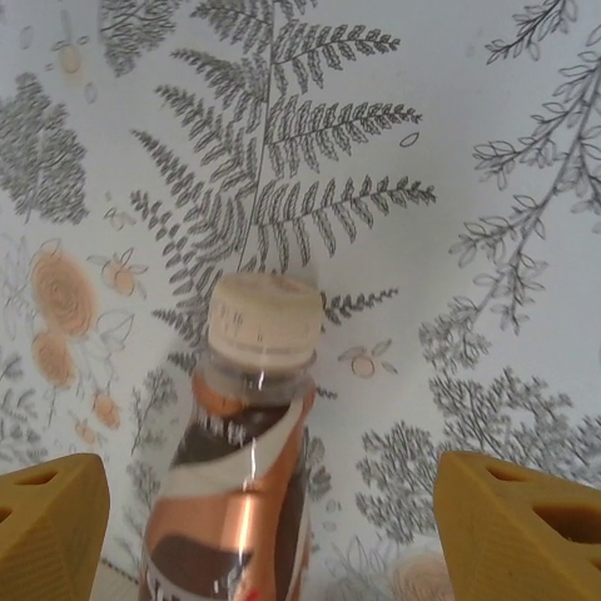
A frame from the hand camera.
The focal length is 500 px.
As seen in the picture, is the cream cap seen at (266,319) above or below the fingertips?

above

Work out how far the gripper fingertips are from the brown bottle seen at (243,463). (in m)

0.046 m

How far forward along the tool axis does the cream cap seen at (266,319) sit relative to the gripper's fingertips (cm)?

4.5 cm

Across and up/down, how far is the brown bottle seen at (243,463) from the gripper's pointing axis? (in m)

left by 0.008 m, down by 0.030 m

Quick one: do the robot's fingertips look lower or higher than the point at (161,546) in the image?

higher

